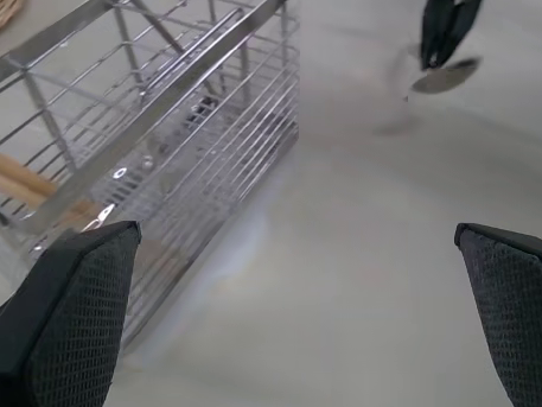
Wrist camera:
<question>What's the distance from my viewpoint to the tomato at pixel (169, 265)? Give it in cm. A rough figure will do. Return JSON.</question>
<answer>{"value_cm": null}</answer>
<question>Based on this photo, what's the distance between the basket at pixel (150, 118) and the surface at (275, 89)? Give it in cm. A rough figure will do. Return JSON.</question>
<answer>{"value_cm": 13}</answer>
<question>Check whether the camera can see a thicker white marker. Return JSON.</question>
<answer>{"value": false}</answer>
